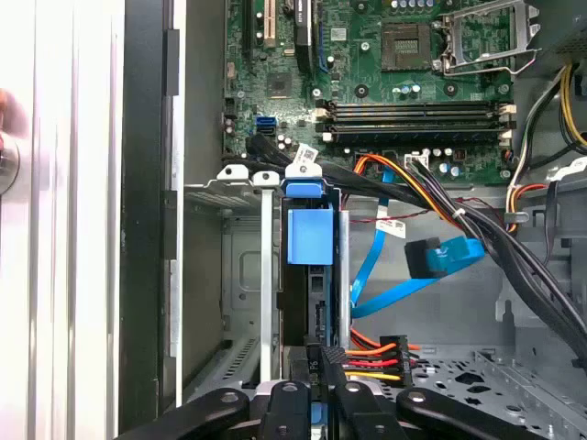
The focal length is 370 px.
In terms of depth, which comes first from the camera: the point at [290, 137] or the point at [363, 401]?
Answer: the point at [363, 401]
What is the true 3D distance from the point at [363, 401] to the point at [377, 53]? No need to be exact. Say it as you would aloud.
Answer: twelve inches
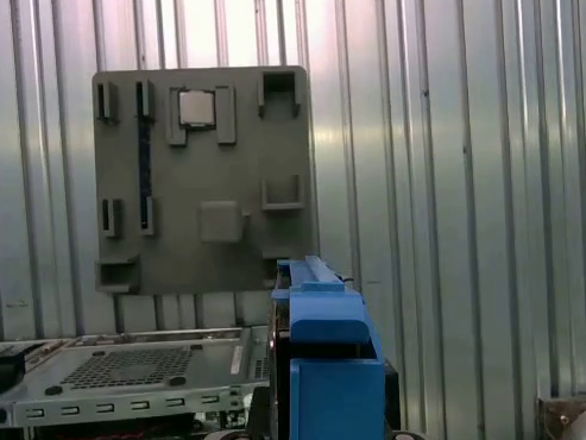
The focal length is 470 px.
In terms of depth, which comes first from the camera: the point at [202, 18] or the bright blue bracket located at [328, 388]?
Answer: the bright blue bracket located at [328, 388]
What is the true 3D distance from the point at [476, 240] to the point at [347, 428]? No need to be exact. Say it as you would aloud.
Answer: sixteen inches
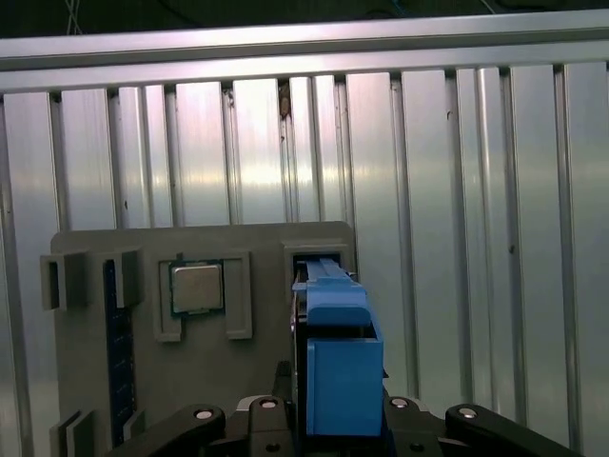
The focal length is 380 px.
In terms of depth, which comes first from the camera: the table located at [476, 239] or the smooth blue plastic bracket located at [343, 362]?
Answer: the smooth blue plastic bracket
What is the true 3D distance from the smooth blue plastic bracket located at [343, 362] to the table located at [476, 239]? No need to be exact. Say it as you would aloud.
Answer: eight inches
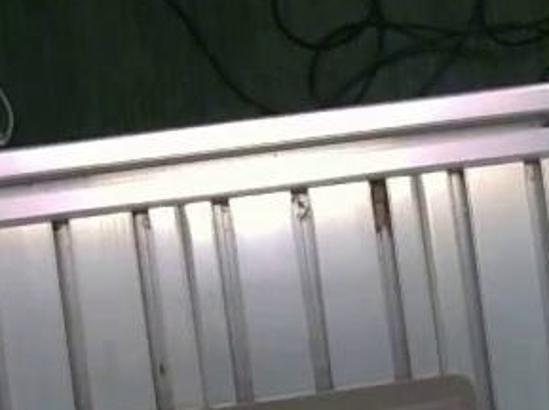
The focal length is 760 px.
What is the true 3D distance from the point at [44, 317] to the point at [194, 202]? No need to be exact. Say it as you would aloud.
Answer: four inches
